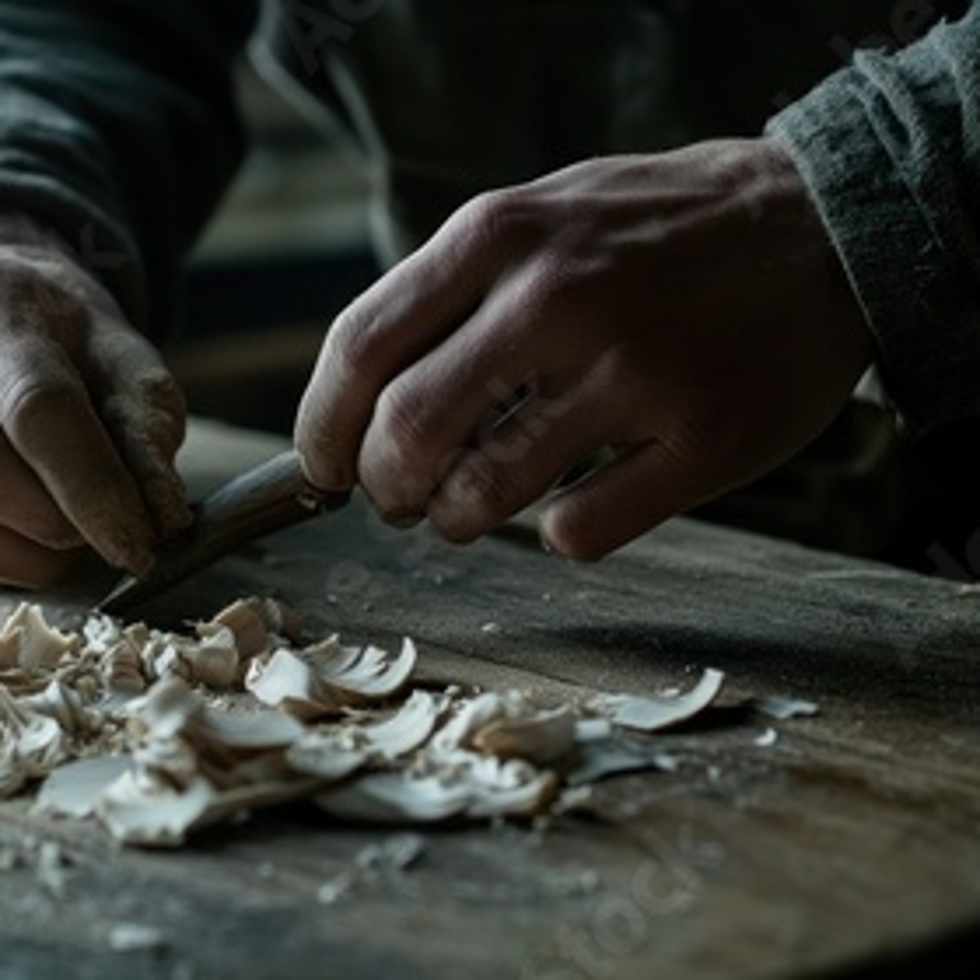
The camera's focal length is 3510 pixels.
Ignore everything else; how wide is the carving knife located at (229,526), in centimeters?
1.7

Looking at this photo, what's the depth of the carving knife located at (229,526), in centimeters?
101.7

